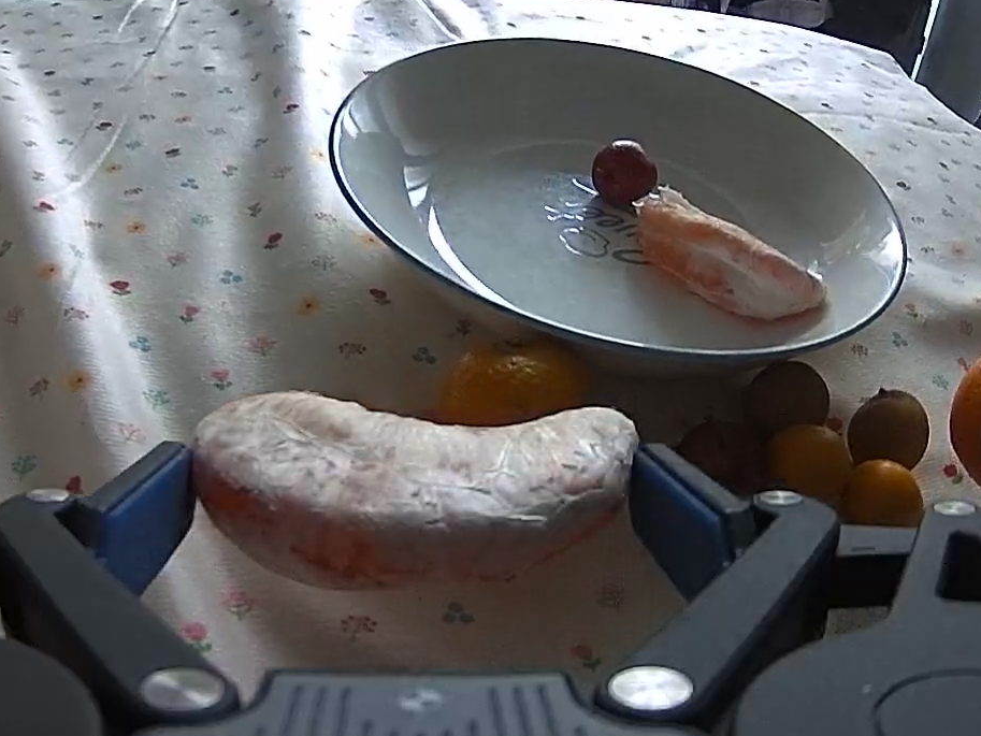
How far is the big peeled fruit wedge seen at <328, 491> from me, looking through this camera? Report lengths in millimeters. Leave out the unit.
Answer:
123
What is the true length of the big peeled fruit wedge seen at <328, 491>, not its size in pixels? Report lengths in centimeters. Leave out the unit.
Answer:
7.3
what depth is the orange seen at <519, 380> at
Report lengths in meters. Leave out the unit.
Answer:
0.184
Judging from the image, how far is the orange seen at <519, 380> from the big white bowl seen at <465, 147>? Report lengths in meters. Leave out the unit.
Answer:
0.146
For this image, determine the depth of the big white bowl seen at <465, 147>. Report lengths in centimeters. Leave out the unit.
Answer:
31.1
